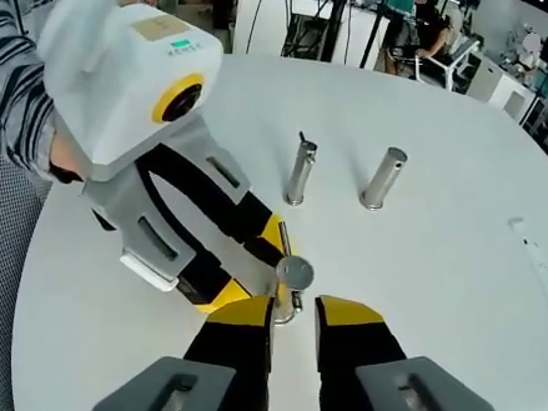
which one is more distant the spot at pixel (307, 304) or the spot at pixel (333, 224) spot at pixel (333, 224)
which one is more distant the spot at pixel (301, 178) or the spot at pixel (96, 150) spot at pixel (301, 178)
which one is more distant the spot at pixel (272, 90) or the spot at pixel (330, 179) spot at pixel (272, 90)
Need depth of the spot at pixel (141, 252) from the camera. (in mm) 114
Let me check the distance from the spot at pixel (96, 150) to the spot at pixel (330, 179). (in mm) 224
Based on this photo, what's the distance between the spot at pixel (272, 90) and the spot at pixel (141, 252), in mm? 332
